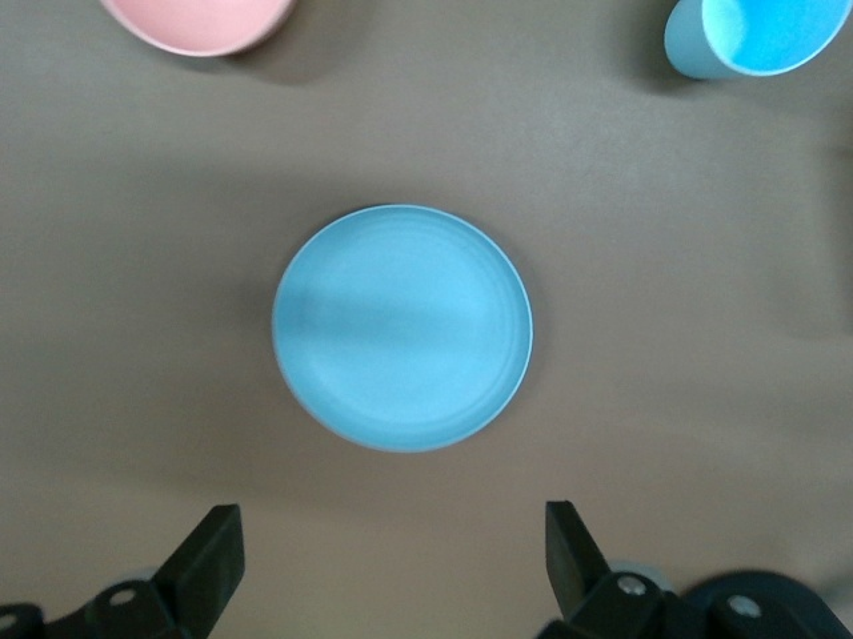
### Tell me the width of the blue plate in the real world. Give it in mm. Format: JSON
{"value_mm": 206}

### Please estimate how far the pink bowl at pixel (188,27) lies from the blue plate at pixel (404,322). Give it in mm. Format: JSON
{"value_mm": 257}

